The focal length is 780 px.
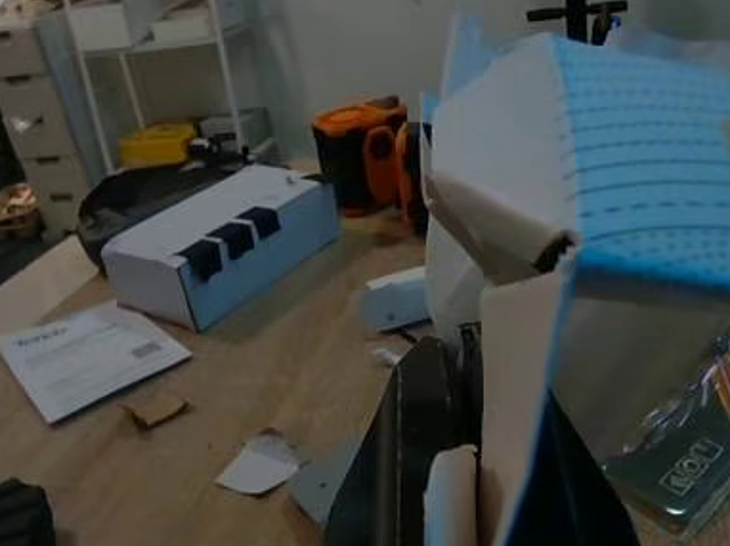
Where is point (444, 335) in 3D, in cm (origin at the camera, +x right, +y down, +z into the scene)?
(1.1, 0.9, 11.2)

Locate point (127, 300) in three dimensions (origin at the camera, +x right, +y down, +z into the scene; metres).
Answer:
(-0.184, 0.021, 0.605)

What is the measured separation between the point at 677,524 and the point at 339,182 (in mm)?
447

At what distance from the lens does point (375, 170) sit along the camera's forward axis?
0.69m

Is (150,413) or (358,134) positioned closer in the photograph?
(150,413)

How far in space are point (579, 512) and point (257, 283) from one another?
53.8 centimetres

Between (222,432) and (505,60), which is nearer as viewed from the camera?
(505,60)

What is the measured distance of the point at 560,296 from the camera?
60 mm

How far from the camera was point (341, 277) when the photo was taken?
0.60m

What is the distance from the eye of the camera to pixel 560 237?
60mm

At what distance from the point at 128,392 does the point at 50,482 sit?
82mm

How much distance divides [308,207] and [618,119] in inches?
22.58

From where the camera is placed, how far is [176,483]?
41.9 cm

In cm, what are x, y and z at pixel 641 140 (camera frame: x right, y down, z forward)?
(2.4, -1.1, 6.5)

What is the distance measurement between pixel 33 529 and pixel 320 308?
24.7 cm

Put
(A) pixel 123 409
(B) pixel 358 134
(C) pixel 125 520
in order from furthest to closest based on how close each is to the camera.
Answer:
(B) pixel 358 134, (A) pixel 123 409, (C) pixel 125 520

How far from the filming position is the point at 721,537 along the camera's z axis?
0.32m

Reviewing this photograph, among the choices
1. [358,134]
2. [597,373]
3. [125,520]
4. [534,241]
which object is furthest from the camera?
[358,134]

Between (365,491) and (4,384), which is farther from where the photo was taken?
(4,384)

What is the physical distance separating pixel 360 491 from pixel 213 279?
0.50 m

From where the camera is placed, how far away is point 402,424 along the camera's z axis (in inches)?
3.24

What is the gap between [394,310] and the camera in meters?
0.51

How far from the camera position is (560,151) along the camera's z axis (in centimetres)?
6.4
